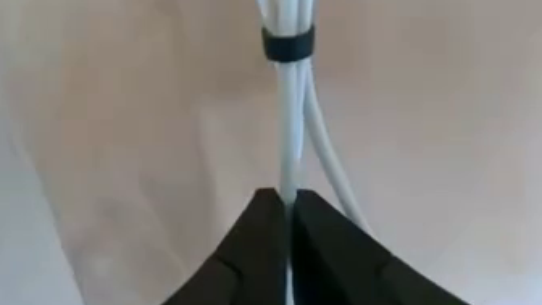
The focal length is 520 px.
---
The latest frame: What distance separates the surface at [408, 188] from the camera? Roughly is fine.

156 millimetres.

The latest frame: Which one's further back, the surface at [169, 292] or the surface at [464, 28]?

The surface at [169, 292].

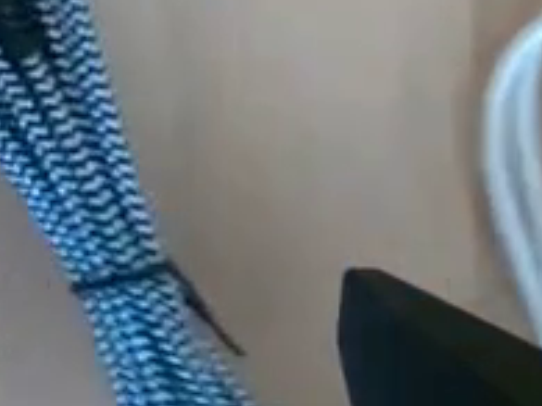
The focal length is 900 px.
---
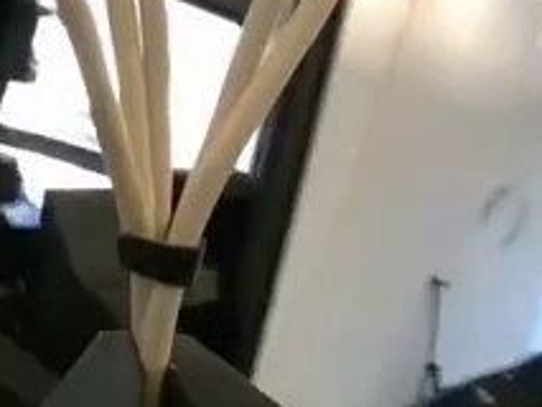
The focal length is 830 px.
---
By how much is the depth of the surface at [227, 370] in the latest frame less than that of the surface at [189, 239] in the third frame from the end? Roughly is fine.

62 millimetres.

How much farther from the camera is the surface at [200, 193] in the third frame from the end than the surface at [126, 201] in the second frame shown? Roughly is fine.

20 millimetres.

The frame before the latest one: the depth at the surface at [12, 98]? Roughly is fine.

124 millimetres.

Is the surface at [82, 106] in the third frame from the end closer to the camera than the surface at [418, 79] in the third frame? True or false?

True.

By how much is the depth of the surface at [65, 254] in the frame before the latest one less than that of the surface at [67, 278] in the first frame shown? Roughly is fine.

25 millimetres.

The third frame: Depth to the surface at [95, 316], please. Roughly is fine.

182 millimetres.

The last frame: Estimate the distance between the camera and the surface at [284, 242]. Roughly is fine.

654 millimetres.

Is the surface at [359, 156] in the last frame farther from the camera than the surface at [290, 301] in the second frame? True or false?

True.

